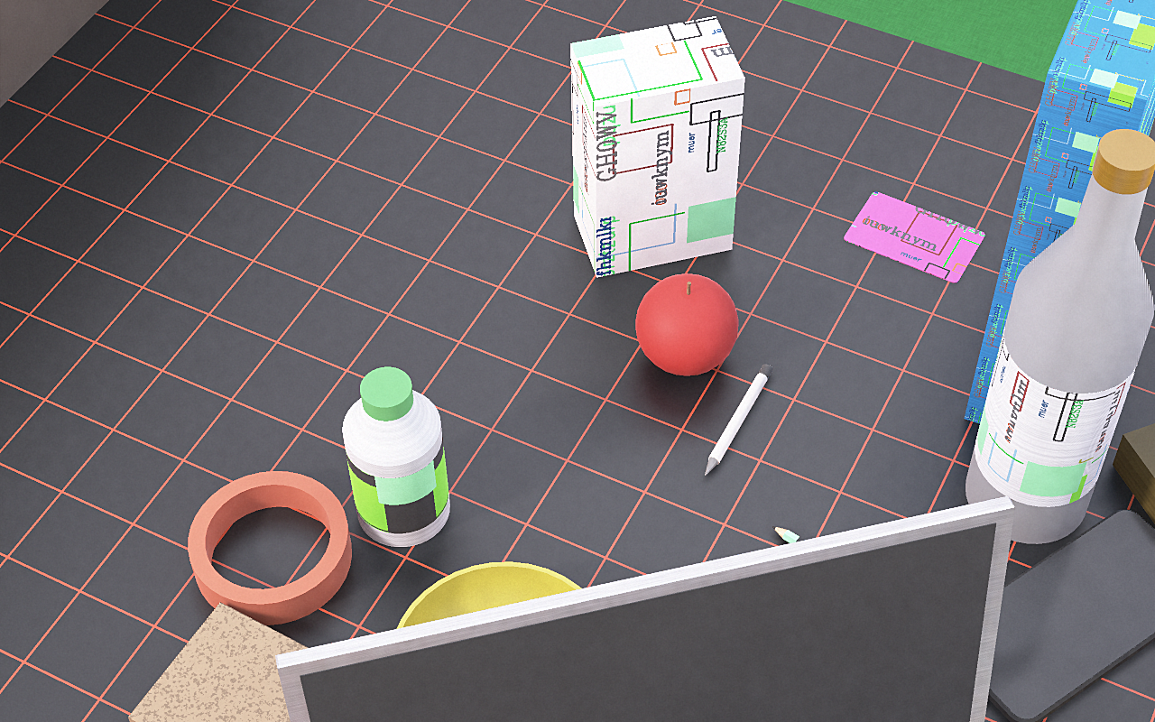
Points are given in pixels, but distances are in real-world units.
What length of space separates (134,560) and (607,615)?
398 millimetres

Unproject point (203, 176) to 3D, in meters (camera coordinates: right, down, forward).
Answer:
(-0.272, -0.134, 1.371)

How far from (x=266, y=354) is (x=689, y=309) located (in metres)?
0.288

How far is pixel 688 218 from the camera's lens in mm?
1282

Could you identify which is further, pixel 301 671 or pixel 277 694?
pixel 277 694

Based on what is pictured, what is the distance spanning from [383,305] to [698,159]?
0.783 feet

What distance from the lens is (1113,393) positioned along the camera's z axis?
105.3 cm

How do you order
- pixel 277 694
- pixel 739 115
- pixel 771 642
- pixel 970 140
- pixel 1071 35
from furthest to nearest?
pixel 970 140
pixel 739 115
pixel 277 694
pixel 1071 35
pixel 771 642

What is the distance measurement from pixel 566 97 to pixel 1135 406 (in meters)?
0.476

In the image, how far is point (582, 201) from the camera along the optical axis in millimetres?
1295

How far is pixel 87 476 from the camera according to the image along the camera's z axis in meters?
1.203

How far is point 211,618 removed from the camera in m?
1.109

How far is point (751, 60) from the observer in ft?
4.732

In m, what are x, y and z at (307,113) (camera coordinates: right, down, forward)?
(-0.202, -0.185, 1.412)

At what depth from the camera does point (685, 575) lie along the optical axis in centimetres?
88.3

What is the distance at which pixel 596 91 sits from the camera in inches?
46.71

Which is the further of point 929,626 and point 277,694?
point 277,694

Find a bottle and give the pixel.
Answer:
(396, 460)
